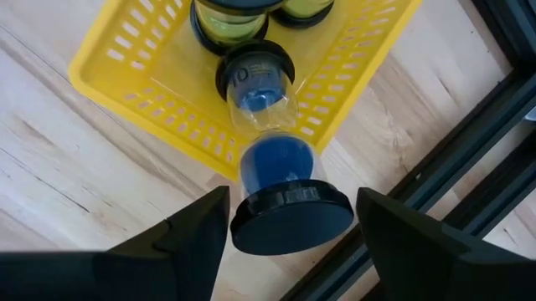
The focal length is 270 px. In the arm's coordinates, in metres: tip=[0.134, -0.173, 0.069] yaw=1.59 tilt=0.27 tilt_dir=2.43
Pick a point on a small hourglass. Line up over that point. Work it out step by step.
Small hourglass: at (266, 125)
Spot straight below the gripper: (294, 198)
Gap right in the picture ≈ -0.007 m
Gap up in the picture ≈ 0.028 m
Picture right, in the arm's axes = (cos(yaw), sin(yaw)) = (cos(1.59), sin(1.59)) = (-0.019, 1.000)
Picture up, in the arm's axes = (-sin(yaw), cos(yaw)) = (-1.000, -0.019)
Move = gap right · picture right + gap up · picture up = -0.007 · (-0.019, 1.000) + 0.028 · (-1.000, -0.019) = (-0.028, -0.008) m
Goal = tip + move = (0.134, -0.173) + (-0.028, -0.008) = (0.106, -0.181) m
Length of the move = √((-0.028)² + (-0.008)²) = 0.029 m
Lined up already (within 0.02 m)? 0.029 ≥ 0.02, so no
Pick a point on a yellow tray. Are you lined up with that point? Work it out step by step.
Yellow tray: at (142, 92)
Spot straight below the gripper: (294, 198)
Gap right in the picture ≈ -0.068 m
Gap up in the picture ≈ 0.044 m
Picture right, in the arm's axes = (cos(yaw), sin(yaw)) = (cos(1.59), sin(1.59)) = (-0.019, 1.000)
Picture up, in the arm's axes = (-sin(yaw), cos(yaw)) = (-1.000, -0.019)
Move = gap right · picture right + gap up · picture up = -0.068 · (-0.019, 1.000) + 0.044 · (-1.000, -0.019) = (-0.043, -0.069) m
Goal = tip + move = (0.134, -0.173) + (-0.043, -0.069) = (0.091, -0.242) m
Length of the move = √((-0.043)² + (-0.069)²) = 0.081 m
Lined up (within 0.02 m)? 0.081 ≥ 0.02, so no
